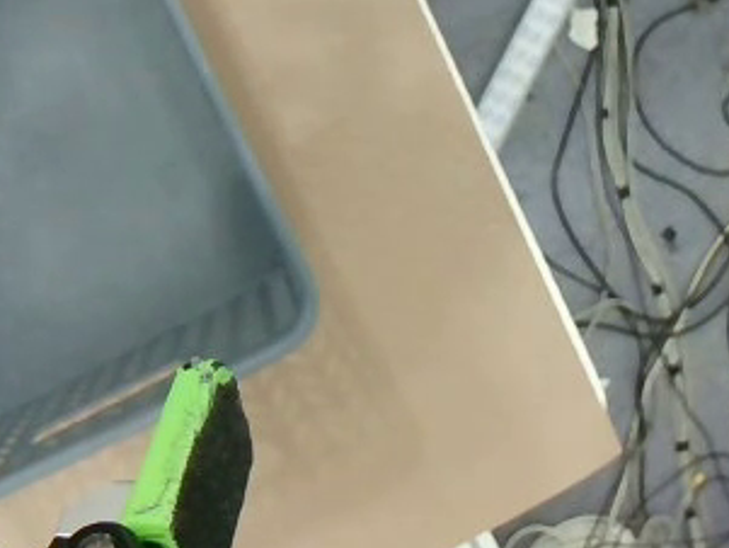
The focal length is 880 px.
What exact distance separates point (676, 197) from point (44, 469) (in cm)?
128.1

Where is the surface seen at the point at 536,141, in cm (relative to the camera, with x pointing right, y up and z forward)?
(27.4, 21.0, 137.7)

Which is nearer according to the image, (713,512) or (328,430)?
(328,430)

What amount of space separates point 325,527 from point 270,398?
3.22 inches

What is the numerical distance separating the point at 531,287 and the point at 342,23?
0.17 metres

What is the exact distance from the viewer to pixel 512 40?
52.47 inches

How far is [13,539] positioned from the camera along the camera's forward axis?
1.538 ft

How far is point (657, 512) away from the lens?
57.61 inches

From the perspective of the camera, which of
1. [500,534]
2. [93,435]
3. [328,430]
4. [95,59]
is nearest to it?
[93,435]

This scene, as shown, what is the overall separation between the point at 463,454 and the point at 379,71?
0.705ft

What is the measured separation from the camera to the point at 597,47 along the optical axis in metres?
1.36

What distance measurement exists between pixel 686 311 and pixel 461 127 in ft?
3.67

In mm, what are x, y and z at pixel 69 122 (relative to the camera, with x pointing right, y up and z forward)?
(-154, 74, 432)

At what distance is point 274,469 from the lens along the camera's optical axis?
47.7 cm

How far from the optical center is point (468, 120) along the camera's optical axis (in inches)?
17.84

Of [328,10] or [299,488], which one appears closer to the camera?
[328,10]

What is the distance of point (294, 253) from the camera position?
0.34 metres

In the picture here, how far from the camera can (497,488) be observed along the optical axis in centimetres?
49.2

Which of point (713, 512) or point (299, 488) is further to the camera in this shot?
point (713, 512)

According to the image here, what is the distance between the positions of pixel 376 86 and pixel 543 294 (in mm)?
144

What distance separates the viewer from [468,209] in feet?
1.51

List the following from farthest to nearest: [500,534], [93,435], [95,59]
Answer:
[500,534] → [95,59] → [93,435]

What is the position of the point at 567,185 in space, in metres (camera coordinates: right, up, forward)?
(0.328, 0.142, 1.393)
